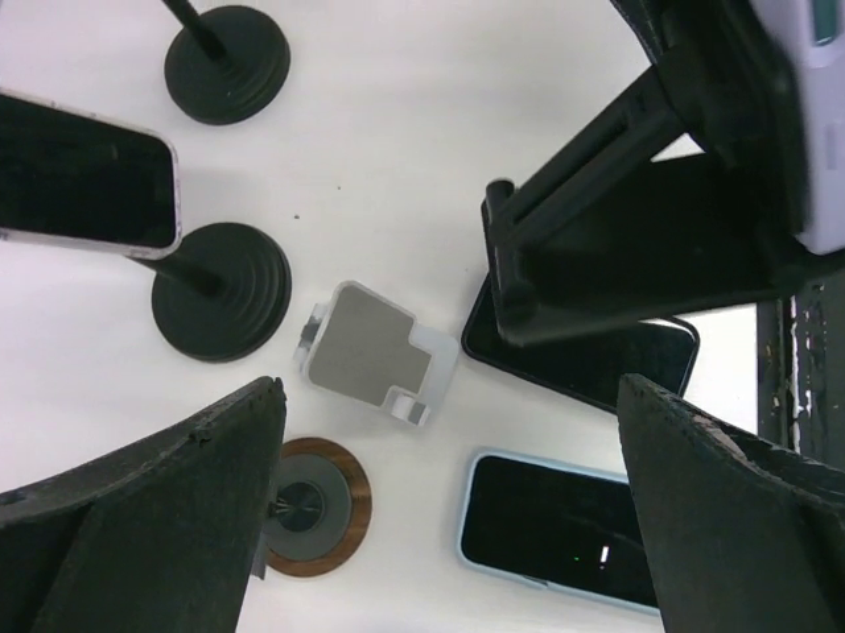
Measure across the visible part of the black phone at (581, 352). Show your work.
Physical size ~ 15.2 cm
Endpoints: (465, 329), (689, 374)
Size in pixels = sqrt((689 - 465)**2 + (374 - 329)**2) = 228 px
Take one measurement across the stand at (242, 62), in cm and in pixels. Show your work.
Physical size ~ 11.2 cm
Endpoints: (165, 62), (289, 62)
Size in pixels = 289 - 165 = 124 px
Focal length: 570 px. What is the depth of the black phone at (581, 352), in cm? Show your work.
Depth = focal length * physical size / size in pixels = 570 * 15.2 / 228 = 38.0 cm
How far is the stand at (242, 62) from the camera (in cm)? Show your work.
Depth = focal length * physical size / size in pixels = 570 * 11.2 / 124 = 51.5 cm
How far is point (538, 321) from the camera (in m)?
0.21
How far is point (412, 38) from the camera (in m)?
0.48
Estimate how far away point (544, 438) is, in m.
0.39
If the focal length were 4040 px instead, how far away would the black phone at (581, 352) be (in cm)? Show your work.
Depth = focal length * physical size / size in pixels = 4040 * 15.2 / 228 = 269.3 cm
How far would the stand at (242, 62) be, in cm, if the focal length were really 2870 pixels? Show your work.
Depth = focal length * physical size / size in pixels = 2870 * 11.2 / 124 = 259.2 cm
